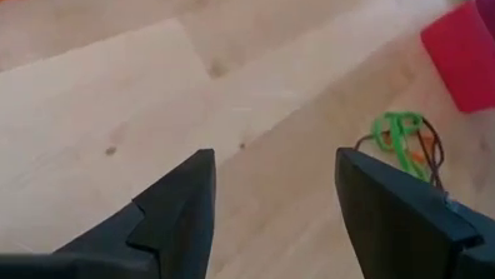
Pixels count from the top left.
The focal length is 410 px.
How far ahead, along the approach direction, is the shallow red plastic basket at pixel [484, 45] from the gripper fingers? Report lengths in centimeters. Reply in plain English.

To be level with the shallow red plastic basket at pixel [484, 45], the gripper must still advance 32.3 cm.

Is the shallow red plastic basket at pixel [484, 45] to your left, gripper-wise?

nope

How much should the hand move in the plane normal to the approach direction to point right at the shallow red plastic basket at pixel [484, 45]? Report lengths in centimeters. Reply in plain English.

To center the shallow red plastic basket at pixel [484, 45] on the tool axis, the gripper moves 25.1 cm right and 3.5 cm down.

